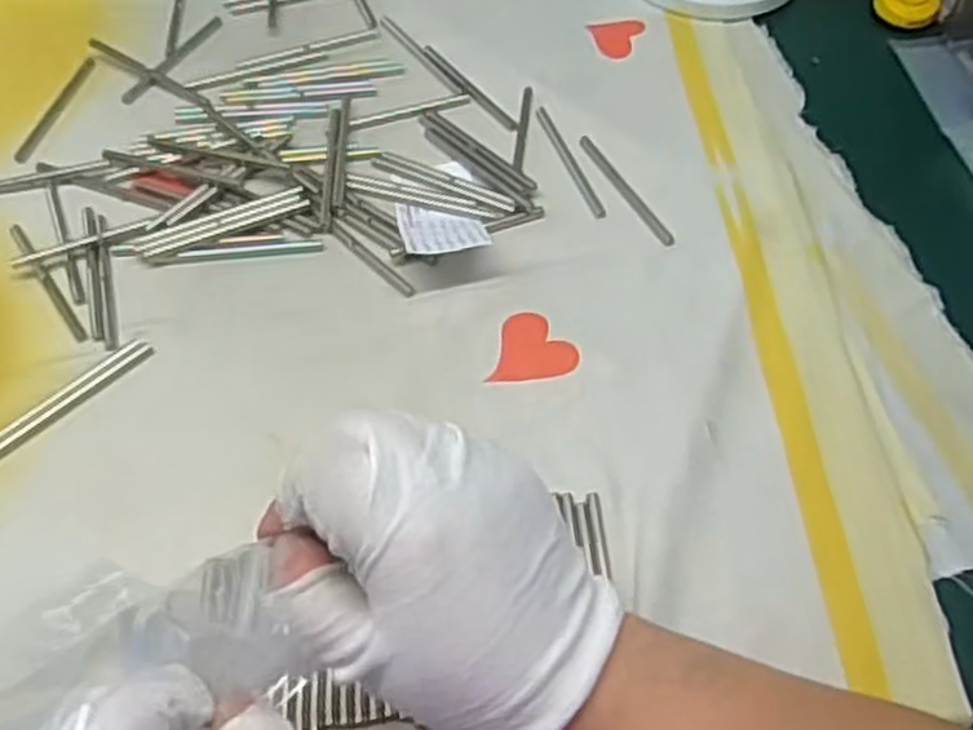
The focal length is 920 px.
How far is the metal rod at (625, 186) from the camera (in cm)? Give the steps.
Edges: (581, 137), (672, 245)
Actual size ≈ 8.3 cm
Apparent size = sqrt((672 - 581)^2 + (245 - 137)^2) = 141 px
Depth = focal length * actual size / apparent size = 920 * 8.3 / 141 = 54.2 cm
